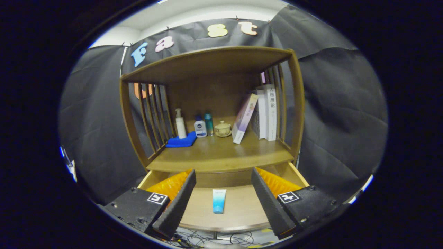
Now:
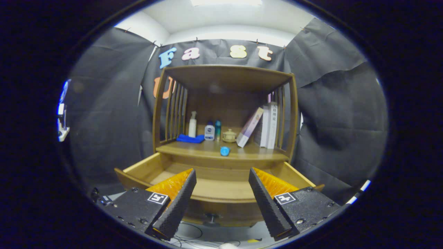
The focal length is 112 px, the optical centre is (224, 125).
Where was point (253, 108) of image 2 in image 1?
[245, 91]
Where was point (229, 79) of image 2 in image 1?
[207, 64]
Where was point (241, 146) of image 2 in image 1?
[238, 143]
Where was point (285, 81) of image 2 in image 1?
[281, 59]
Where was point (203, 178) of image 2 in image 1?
[203, 187]
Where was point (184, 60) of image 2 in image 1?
[158, 51]
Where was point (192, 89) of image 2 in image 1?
[170, 84]
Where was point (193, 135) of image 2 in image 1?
[183, 136]
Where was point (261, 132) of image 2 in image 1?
[258, 121]
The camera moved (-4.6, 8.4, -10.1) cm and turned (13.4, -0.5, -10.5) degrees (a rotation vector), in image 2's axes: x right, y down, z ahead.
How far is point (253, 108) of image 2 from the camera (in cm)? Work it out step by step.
In image 1: (245, 91)
Lens distortion: too large to triangulate
Depth by eye: about 72.5 cm
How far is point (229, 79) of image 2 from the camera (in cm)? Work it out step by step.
In image 1: (207, 64)
Lens distortion: too large to triangulate
Depth by eye: about 50.7 cm
